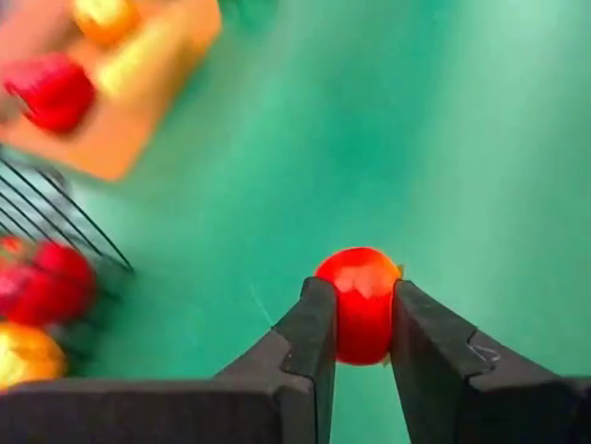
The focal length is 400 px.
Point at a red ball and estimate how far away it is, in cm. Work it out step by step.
Position in the image: (362, 271)
Edge pixels: (351, 248), (380, 360)
Size in pixels = √((380 − 351)² + (360 − 248)²) = 116 px
True size ≈ 2.9 cm
Depth = focal length × true size / size in pixels = 400 × 2.9 / 116 = 10.0 cm
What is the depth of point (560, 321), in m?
0.296
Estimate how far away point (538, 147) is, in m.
0.355
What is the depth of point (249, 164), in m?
0.384
